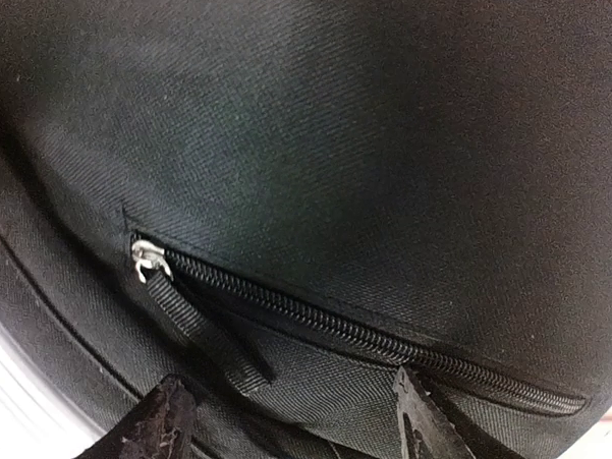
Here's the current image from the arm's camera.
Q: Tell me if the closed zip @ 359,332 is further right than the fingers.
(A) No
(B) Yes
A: (B)
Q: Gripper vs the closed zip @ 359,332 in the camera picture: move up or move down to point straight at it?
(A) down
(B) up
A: (B)
